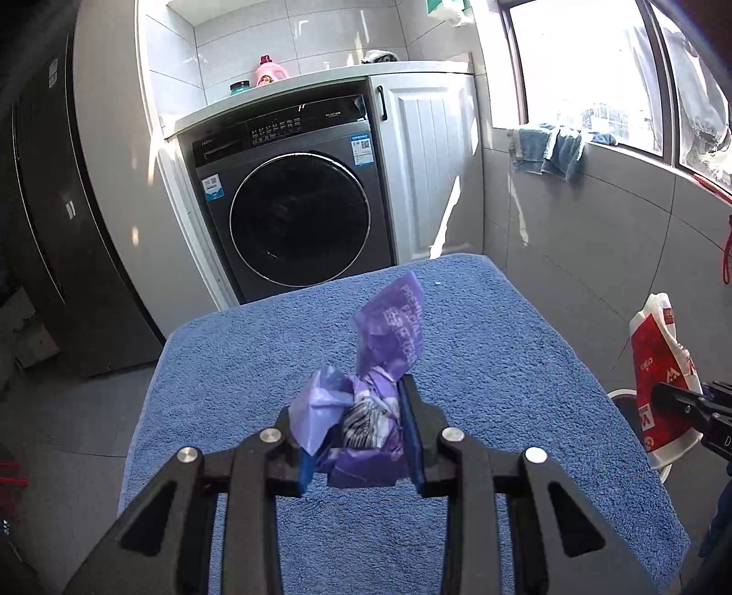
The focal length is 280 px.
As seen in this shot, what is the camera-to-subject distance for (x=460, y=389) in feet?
0.885

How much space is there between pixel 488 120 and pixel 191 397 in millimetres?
1150

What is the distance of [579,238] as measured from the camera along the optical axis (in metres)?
0.579

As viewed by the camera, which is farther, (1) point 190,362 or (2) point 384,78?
(2) point 384,78

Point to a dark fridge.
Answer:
(45, 229)

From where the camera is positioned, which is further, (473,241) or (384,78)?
(473,241)

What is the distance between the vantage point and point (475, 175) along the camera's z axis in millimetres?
943

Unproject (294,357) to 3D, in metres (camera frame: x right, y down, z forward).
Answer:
(-0.087, 0.063, 0.353)

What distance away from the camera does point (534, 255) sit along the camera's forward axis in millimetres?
813

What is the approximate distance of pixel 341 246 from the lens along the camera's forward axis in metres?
0.970

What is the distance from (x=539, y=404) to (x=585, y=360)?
0.656m

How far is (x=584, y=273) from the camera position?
59.3 centimetres

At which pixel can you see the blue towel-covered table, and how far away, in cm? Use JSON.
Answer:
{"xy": [503, 366], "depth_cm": 28.0}

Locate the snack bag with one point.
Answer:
(654, 366)

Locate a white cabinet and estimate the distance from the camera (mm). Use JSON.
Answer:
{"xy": [430, 155], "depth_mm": 876}

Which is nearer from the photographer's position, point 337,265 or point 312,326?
point 312,326

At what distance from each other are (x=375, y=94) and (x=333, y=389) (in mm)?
957

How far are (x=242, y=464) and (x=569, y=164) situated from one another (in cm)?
81.6

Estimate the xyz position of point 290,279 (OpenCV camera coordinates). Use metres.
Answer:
(-0.262, -0.106, 1.005)

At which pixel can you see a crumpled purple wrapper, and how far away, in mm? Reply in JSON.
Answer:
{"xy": [384, 348], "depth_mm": 120}

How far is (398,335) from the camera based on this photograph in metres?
0.120

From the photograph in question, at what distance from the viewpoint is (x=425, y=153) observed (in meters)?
0.869

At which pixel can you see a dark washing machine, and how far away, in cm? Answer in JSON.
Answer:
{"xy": [297, 206], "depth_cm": 85.7}
